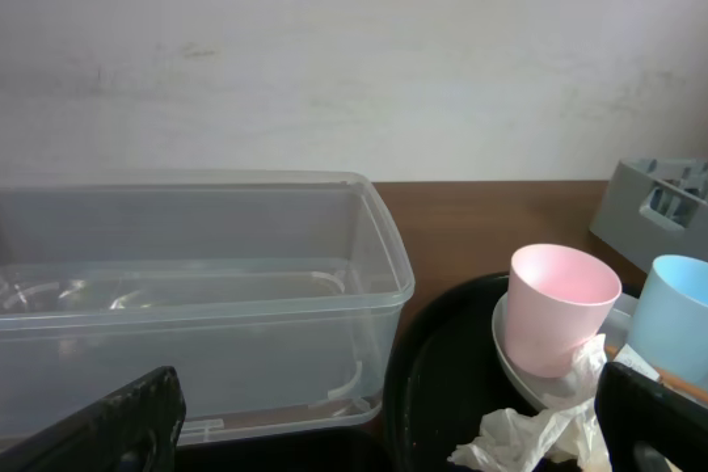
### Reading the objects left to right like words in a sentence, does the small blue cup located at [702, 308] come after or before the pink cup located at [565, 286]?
after

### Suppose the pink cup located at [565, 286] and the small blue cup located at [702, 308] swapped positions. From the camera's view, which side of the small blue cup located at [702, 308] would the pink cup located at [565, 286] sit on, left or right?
right

